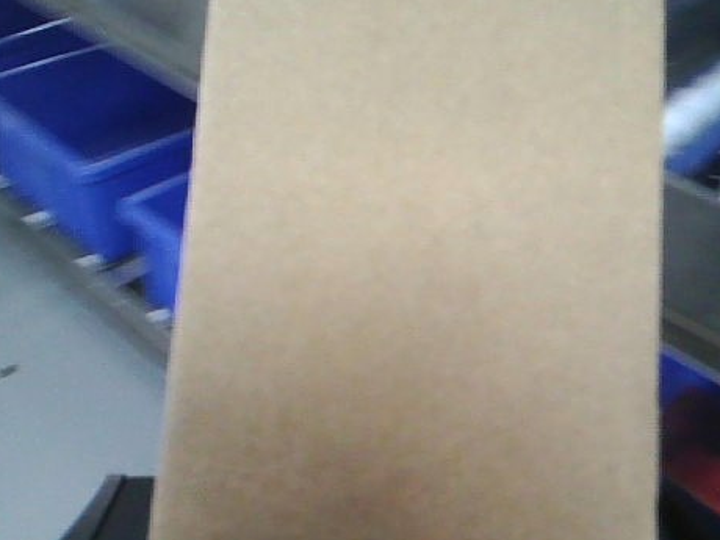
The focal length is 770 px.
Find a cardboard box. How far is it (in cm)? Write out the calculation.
Pixel: (418, 276)
Edge pixels: (173, 335), (657, 341)
Apparent size = sqrt((657 - 173)^2 + (341 - 335)^2) = 484 px
Physical size: about 5.3 cm
Distance from the camera = focal length * physical size / apparent size = 770 * 5.3 / 484 = 8.4 cm
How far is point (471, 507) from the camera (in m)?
0.082
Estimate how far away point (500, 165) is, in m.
0.087
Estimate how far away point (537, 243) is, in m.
0.086
